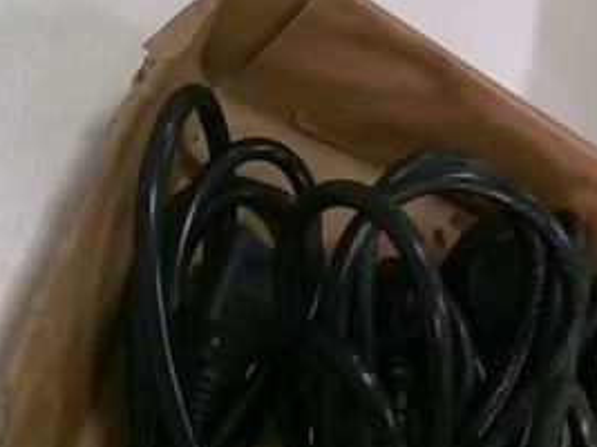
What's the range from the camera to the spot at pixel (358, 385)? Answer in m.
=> It's 0.204 metres away.
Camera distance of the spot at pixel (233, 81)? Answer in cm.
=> Roughly 26.8 centimetres from the viewpoint.
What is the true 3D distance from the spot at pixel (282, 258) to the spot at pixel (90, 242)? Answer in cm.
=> 4.9 centimetres
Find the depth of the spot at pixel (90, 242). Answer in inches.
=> It's 8.4 inches away.
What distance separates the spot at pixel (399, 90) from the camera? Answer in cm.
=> The camera is 26.0 centimetres from the spot at pixel (399, 90).
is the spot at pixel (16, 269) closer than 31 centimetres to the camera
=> yes
